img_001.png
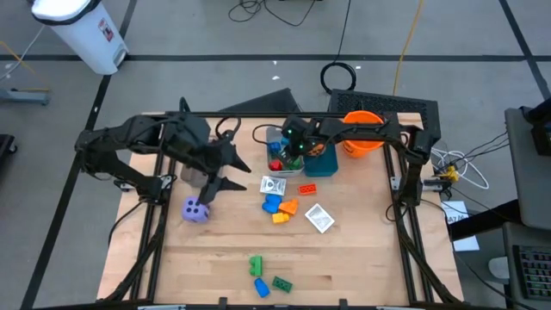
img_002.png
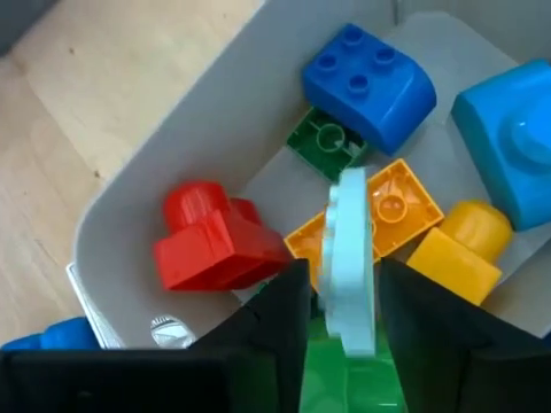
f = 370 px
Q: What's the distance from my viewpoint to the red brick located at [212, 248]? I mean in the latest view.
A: Somewhere near 0.133 m.
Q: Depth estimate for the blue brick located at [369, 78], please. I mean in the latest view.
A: Close to 0.142 m.
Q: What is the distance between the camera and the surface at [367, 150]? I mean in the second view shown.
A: 0.164 m, roughly.
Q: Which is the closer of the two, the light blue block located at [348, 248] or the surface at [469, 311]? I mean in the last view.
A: I'd say the surface at [469, 311].
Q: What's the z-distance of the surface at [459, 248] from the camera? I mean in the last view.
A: Close to 0.136 m.
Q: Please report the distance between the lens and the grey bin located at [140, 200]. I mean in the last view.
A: The camera is 0.145 m from the grey bin located at [140, 200].
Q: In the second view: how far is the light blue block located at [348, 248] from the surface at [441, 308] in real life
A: The distance is about 0.027 m.
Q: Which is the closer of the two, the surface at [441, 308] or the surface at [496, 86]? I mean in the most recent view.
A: The closer one is the surface at [441, 308].
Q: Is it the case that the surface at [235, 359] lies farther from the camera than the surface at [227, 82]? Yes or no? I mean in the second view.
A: no
